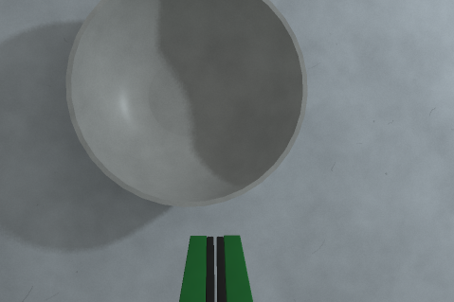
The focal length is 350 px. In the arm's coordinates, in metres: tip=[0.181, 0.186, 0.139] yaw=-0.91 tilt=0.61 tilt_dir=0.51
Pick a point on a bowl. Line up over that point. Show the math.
Bowl: at (186, 86)
Going straight down, the gripper lands at: (196, 205)
Error right in the image ≈ -0.003 m
Error up in the image ≈ 0.079 m
Image right, in the arm's axes = (cos(yaw), sin(yaw)) = (cos(-0.91), sin(-0.91)) = (0.614, -0.790)
Image up, in the arm's axes = (-sin(yaw), cos(yaw)) = (0.790, 0.614)
Move = error right × image right + error up × image up = -0.003 × (0.614, -0.790) + 0.079 × (0.790, 0.614) = (0.061, 0.051) m
Goal = tip + move = (0.181, 0.186) + (0.061, 0.051) = (0.242, 0.237) m
Length of the move = √(0.061² + 0.051²) = 0.080 m
Already lined up (within 0.02 m)? 0.080 ≥ 0.02, so no
